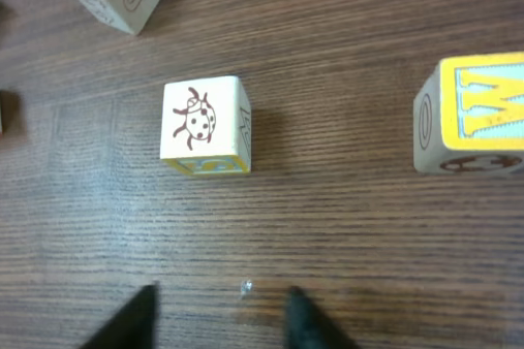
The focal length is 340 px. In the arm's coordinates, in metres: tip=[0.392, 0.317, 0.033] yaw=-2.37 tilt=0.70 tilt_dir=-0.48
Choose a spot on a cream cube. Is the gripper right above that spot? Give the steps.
Cream cube: pixel (208, 117)
Where the gripper would land: (248, 289)
Gap right in the picture ≈ -0.009 m
Gap up in the picture ≈ 0.062 m
Picture right, in the arm's axes = (cos(yaw), sin(yaw)) = (cos(-2.37), sin(-2.37)) = (-0.717, -0.697)
Picture up, in the arm's axes = (-sin(yaw), cos(yaw)) = (0.697, -0.717)
Move = gap right × picture right + gap up × picture up = -0.009 × (-0.717, -0.697) + 0.062 × (0.697, -0.717) = (0.050, -0.038) m
Target = tip + move = (0.392, 0.317) + (0.050, -0.038) = (0.442, 0.279) m
Distance to move = √(0.050² + (-0.038)²) = 0.063 m
Lined up (within 0.02 m)? 0.063 ≥ 0.02, so no
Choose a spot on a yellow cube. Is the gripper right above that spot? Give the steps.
Yellow cube: pixel (486, 98)
Where the gripper would land: (248, 289)
Gap right in the picture ≈ 0.077 m
Gap up in the picture ≈ 0.058 m
Picture right, in the arm's axes = (cos(yaw), sin(yaw)) = (cos(-2.37), sin(-2.37)) = (-0.717, -0.697)
Picture up, in the arm's axes = (-sin(yaw), cos(yaw)) = (0.697, -0.717)
Move = gap right × picture right + gap up × picture up = 0.077 × (-0.717, -0.697) + 0.058 × (0.697, -0.717) = (-0.015, -0.095) m
Target = tip + move = (0.392, 0.317) + (-0.015, -0.095) = (0.377, 0.222) m
Distance to move = √((-0.015)² + (-0.095)²) = 0.096 m
Lined up (within 0.02 m)? 0.096 ≥ 0.02, so no
